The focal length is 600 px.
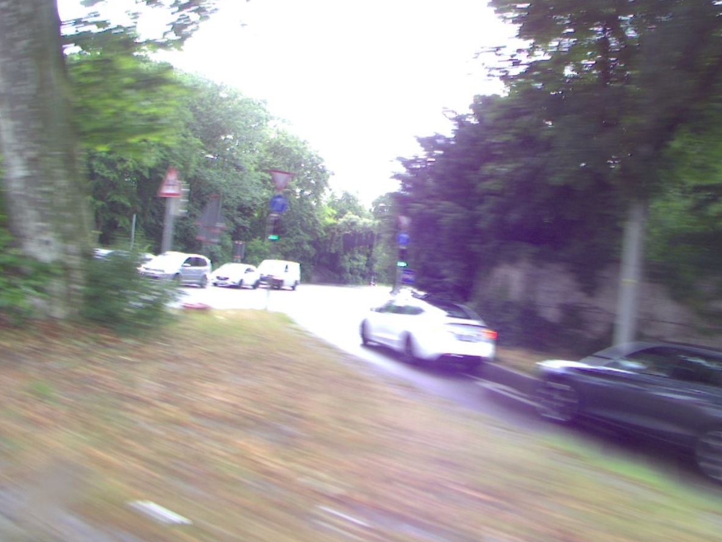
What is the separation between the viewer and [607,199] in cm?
1676

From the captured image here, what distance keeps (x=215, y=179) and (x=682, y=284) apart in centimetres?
4708

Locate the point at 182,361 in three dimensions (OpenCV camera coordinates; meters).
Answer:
(-2.37, 1.17, 8.24)

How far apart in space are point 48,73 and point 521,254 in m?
12.3

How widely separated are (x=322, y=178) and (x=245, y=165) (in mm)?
11119

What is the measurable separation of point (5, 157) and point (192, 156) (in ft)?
136

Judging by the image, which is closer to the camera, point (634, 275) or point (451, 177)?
point (634, 275)

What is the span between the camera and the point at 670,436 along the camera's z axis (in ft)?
22.6

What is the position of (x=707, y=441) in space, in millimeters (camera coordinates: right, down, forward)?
(3911, 1856, 6515)

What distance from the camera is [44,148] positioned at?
30.5 feet

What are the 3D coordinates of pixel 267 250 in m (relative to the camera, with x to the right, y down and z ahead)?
(-10.26, -2.10, 67.65)

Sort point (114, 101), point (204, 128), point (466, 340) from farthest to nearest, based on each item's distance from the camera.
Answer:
point (204, 128)
point (466, 340)
point (114, 101)

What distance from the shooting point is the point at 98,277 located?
9.60 meters

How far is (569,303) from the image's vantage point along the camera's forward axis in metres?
17.1

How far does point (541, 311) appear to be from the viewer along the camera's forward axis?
17.2 meters

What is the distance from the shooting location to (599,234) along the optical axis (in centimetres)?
1745

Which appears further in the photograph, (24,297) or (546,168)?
(546,168)

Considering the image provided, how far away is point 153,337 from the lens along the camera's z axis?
9.75m

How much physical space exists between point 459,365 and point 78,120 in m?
8.92

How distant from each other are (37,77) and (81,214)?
1.96 metres

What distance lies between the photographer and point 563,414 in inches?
369

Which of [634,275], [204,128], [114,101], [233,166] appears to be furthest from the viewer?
[233,166]

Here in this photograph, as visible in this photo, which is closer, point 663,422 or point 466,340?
point 663,422
